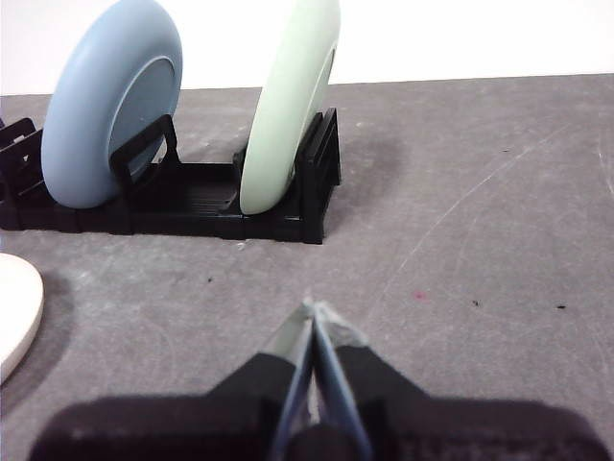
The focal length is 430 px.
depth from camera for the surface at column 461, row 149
495 mm

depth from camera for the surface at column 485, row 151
484 mm

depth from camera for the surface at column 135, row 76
344 mm

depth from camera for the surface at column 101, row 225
408 mm

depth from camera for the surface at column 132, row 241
397 mm

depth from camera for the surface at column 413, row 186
433 mm

